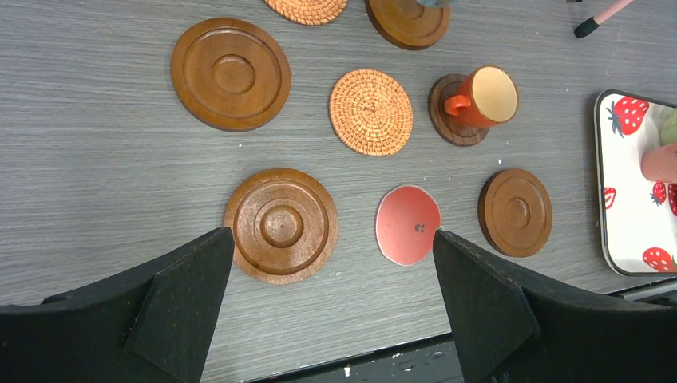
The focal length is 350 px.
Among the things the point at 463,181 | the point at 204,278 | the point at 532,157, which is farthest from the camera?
the point at 532,157

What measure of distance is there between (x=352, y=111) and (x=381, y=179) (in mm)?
80

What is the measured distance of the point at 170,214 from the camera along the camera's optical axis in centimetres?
30.3

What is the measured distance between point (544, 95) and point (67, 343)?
55.4 cm

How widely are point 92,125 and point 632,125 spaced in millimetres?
702

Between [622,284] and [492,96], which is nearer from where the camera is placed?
[492,96]

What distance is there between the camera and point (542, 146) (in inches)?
18.11

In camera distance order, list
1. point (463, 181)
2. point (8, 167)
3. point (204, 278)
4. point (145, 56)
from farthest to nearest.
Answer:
point (463, 181)
point (145, 56)
point (8, 167)
point (204, 278)

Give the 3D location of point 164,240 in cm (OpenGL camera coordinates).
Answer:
(-15.1, -4.2, -29.9)

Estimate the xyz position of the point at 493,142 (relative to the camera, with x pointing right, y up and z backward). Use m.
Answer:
(0.196, 0.063, -0.433)

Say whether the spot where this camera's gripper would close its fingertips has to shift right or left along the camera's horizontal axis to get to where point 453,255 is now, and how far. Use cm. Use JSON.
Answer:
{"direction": "right", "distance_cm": 4.4}

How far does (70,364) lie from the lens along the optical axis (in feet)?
0.20

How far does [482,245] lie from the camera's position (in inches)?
16.16

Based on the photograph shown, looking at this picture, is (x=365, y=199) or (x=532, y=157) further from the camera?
(x=532, y=157)

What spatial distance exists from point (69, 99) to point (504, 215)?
0.46 metres

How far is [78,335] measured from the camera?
6.1 centimetres

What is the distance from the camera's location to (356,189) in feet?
1.20

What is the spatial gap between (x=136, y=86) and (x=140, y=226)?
0.408ft

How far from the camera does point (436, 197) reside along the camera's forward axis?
0.40 meters

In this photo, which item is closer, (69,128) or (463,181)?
(69,128)

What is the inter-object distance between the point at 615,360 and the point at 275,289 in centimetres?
29.8

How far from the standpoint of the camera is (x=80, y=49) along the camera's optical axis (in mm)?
293

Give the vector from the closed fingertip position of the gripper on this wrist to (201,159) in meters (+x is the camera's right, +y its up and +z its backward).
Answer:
(-0.123, 0.048, -0.167)

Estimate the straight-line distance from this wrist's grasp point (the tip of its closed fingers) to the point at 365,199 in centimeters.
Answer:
22.0

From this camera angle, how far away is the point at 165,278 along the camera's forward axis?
3.59 inches

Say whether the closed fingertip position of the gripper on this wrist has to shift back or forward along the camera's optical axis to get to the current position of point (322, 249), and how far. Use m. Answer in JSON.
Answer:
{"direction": "forward", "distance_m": 0.187}

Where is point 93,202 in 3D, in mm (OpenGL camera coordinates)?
(-205, -9, -285)
